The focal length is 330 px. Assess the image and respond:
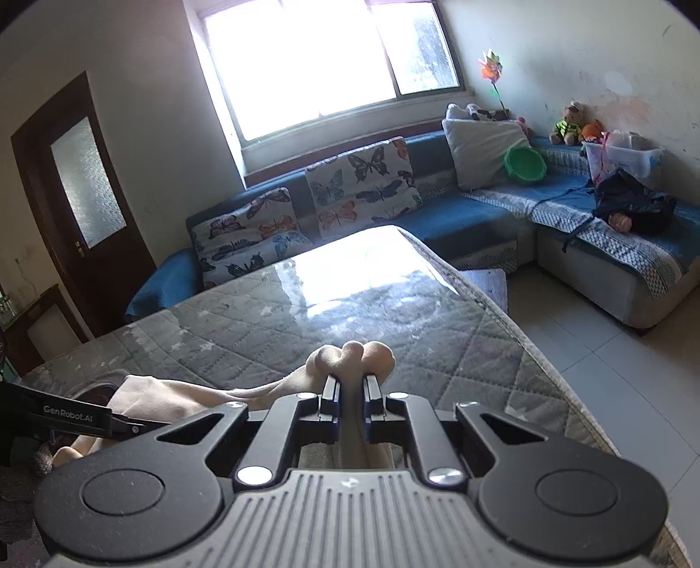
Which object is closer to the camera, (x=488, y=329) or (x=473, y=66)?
(x=488, y=329)

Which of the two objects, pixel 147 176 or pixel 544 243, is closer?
pixel 544 243

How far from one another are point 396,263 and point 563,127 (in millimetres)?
1938

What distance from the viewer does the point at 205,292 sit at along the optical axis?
0.621m

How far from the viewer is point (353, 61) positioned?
7.231 feet

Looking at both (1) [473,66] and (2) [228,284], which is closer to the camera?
(2) [228,284]

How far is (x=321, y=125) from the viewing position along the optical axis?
231.2 cm

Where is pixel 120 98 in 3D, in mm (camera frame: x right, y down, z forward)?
(-1476, -1313, 1384)

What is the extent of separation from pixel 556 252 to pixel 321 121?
77.93 inches

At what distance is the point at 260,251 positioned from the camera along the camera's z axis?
1646mm

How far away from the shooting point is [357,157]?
1.723 meters

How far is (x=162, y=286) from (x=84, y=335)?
58.15 inches

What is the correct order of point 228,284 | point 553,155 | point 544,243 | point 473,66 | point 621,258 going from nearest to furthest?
point 228,284, point 621,258, point 544,243, point 553,155, point 473,66

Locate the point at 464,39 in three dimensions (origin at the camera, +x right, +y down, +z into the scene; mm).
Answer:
(995, -2288, 2006)

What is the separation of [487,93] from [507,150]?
1006mm

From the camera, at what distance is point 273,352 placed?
0.371m

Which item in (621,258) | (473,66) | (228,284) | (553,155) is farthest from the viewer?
(473,66)

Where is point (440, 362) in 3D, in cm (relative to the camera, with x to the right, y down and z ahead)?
(8.0, 5.3, 27.9)

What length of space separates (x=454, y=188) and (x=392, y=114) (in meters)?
1.014

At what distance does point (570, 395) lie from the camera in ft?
0.648

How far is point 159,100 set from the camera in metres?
1.482

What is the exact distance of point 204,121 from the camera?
1.640 m

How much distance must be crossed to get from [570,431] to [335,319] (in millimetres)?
286
